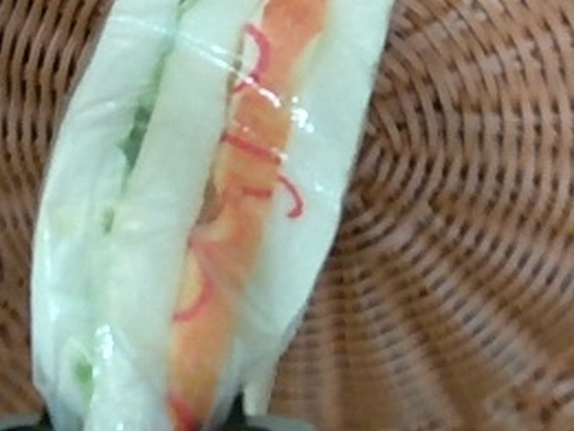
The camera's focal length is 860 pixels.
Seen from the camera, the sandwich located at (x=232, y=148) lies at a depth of 14.3 centimetres.
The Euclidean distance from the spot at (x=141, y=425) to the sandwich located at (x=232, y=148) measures 4.6 centimetres.
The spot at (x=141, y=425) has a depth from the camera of 12.9 centimetres.
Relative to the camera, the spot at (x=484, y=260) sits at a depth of 25.7 centimetres.
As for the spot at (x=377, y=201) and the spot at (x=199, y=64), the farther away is the spot at (x=377, y=201).
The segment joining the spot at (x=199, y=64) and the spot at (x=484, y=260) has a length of 13.8 centimetres.
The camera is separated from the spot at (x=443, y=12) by 23.0 centimetres.
